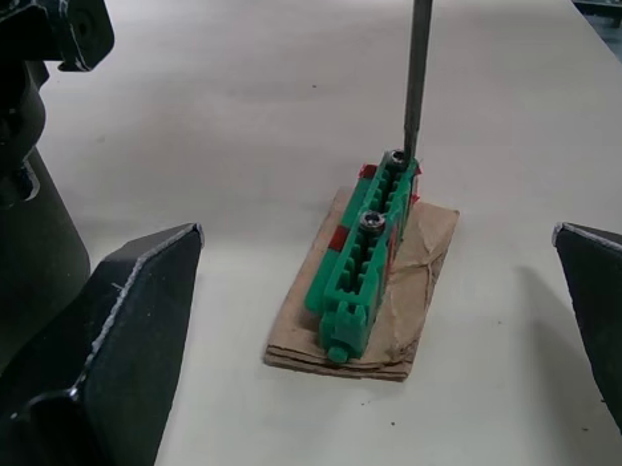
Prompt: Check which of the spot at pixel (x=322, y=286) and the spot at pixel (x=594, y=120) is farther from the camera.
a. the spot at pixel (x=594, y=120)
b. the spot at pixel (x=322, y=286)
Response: a.

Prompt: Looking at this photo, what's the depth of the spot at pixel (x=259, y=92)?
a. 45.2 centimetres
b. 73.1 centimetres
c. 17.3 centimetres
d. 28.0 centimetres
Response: c.

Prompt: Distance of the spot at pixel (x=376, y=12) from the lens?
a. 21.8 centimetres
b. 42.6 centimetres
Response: a.

